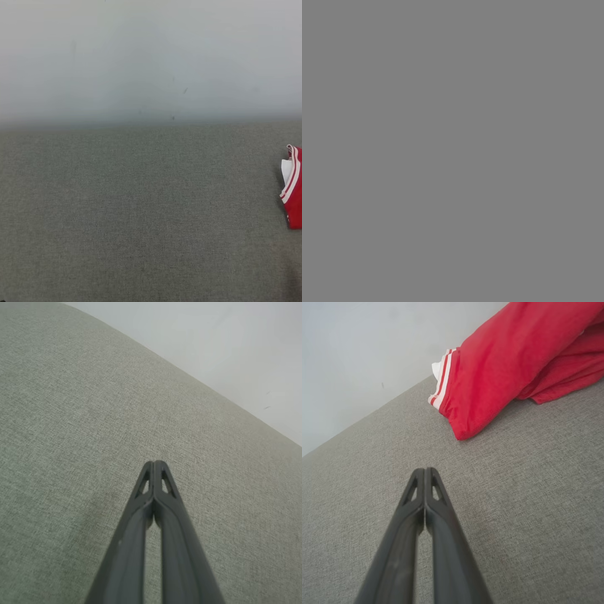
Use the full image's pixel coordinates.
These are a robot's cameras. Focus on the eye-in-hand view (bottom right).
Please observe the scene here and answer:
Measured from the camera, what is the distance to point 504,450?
0.597ft

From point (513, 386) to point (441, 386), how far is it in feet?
0.258

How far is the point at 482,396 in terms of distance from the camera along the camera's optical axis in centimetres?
19.2

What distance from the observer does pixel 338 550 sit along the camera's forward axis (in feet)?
0.610

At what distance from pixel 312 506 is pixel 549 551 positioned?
26.9cm

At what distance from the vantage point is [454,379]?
218 mm

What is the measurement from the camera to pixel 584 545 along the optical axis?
0.403 feet

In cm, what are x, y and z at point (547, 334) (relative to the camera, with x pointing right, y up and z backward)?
(7.2, 9.1, -16.3)

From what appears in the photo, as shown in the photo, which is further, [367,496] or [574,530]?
[367,496]

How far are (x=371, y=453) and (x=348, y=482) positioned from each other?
0.048m

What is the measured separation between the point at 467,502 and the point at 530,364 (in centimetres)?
12.3

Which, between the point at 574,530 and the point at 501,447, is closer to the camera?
the point at 574,530

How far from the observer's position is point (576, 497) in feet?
0.459

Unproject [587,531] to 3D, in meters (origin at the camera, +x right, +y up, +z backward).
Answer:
(0.078, -0.046, -0.126)

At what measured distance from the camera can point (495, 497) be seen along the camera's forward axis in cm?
15.8

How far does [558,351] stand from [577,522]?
12.6 centimetres

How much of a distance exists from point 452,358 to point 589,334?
4.89 inches

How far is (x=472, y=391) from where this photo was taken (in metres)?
0.196

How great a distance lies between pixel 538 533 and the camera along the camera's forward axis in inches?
5.26

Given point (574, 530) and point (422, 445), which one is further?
point (422, 445)

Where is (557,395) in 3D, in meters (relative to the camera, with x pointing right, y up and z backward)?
(0.093, 0.051, -0.192)
